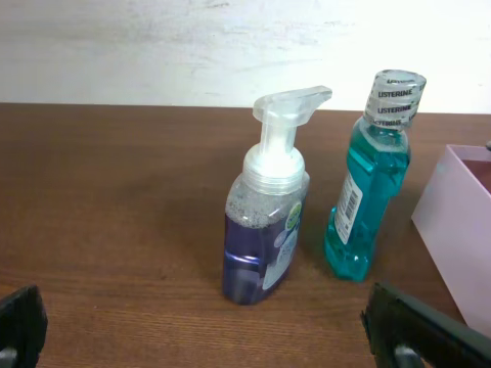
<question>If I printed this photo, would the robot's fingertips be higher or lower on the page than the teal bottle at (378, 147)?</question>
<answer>lower</answer>
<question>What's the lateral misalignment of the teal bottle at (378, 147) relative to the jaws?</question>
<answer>12.0 cm right</answer>
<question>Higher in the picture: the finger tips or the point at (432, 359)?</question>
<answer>the finger tips</answer>
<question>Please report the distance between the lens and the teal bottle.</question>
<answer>23.3 cm</answer>
